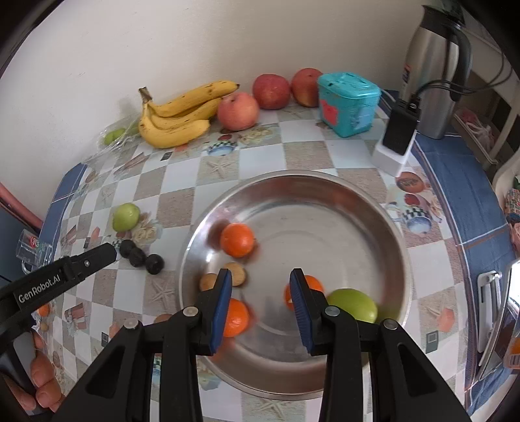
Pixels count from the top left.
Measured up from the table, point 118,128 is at 3.8 centimetres.
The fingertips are 8.0 centimetres off the table.
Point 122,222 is 2.5 centimetres above the table.
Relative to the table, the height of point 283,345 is 0.0 centimetres.
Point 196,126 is 2.7 centimetres above the table.
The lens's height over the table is 21.0 centimetres.
